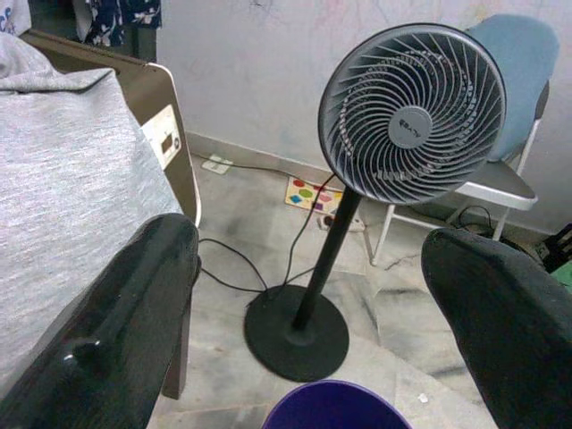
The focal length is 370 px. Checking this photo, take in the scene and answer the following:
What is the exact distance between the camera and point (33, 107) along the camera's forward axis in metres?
0.213

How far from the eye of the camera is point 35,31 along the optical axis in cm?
36.7

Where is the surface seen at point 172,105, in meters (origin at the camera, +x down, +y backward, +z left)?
(-0.119, -0.389, 0.125)

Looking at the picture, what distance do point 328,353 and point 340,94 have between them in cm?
68.3

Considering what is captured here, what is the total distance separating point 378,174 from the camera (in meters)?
0.556

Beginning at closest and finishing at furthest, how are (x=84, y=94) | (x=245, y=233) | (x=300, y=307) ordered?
(x=84, y=94)
(x=300, y=307)
(x=245, y=233)

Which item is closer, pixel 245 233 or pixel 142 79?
pixel 142 79

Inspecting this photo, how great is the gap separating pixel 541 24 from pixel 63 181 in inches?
56.05

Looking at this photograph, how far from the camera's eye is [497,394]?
0.234ft

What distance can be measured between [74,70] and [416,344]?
41.35 inches

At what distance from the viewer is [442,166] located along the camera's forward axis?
0.539 m

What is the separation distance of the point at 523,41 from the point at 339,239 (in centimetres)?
92.8

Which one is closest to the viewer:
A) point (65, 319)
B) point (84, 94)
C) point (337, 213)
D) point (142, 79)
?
point (65, 319)

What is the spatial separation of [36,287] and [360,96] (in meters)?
0.449

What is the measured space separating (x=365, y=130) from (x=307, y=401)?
0.445 metres

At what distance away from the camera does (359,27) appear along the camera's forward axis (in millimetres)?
1226

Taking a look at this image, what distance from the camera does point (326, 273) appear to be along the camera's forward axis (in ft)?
2.760

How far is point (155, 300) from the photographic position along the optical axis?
0.070m

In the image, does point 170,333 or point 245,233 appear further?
point 245,233

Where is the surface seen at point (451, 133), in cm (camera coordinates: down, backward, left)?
(-11.7, -51.5, -23.0)

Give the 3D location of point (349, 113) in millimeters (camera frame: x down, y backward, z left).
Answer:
(-148, -521, -87)

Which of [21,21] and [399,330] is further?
[399,330]

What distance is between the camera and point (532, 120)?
1212mm
